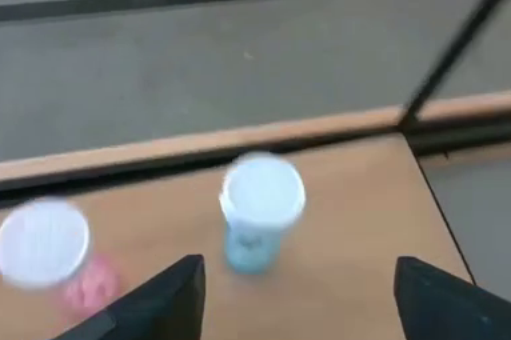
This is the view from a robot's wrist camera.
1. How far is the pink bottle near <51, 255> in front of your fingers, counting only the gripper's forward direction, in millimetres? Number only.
12
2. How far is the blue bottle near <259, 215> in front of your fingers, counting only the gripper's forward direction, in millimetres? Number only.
30
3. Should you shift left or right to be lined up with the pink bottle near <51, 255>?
left
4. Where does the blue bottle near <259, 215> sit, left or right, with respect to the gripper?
left
